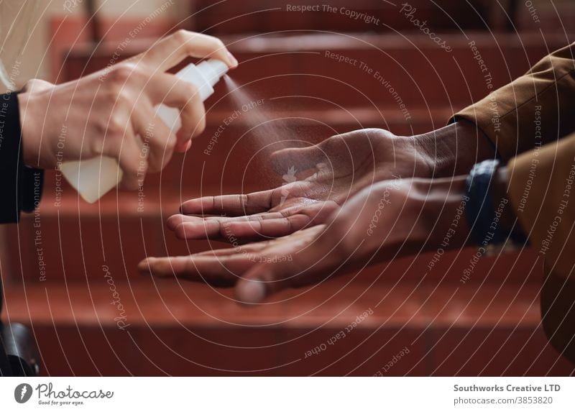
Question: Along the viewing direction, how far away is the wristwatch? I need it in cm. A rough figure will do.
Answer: 64 cm.

